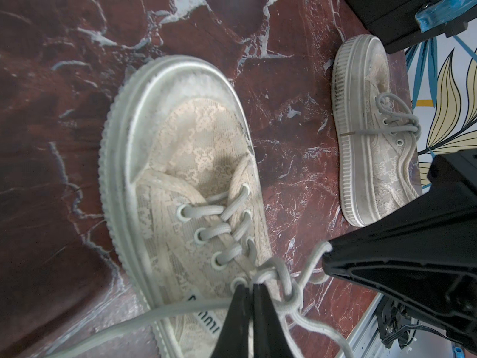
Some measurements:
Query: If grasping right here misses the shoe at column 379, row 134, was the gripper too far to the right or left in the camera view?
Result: Left
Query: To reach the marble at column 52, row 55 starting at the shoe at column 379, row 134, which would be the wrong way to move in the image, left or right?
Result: Right
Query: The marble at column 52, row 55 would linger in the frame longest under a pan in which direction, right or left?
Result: Left
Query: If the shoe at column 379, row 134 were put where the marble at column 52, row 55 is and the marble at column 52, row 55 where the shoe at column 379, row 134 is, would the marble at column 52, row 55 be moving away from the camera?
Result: Yes
